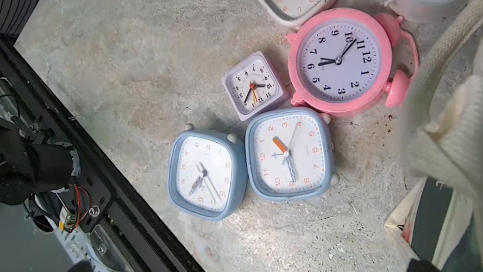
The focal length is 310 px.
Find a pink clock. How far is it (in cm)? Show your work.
Position in the image: (340, 52)
Endpoints: (347, 8), (358, 113)
Span in pixels = √((358 − 347)² + (113 − 8)²) = 106 px
Real span ≈ 10.6 cm
Distance = focal length × real span / span in pixels = 310 × 10.6 / 106 = 31.0 cm
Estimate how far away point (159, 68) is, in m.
0.454
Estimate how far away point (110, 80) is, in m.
0.484
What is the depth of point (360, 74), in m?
0.331
